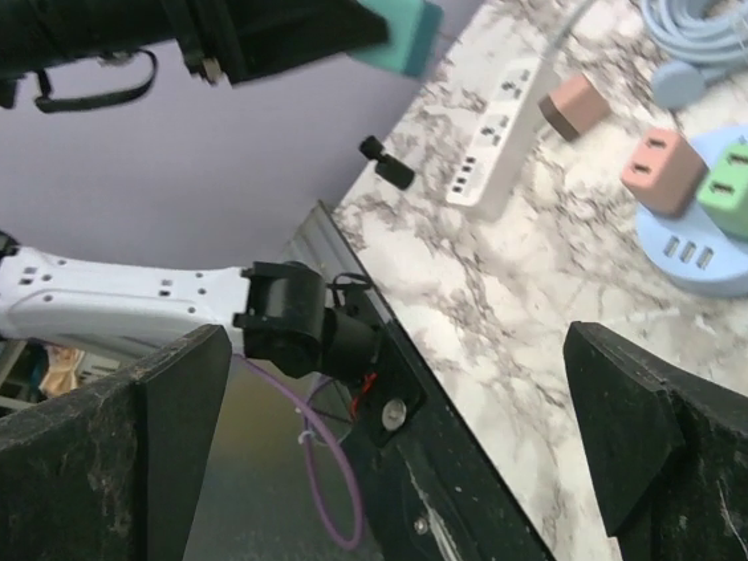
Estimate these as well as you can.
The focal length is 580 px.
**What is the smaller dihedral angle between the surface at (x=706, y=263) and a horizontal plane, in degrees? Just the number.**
3

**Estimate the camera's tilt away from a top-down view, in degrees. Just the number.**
56

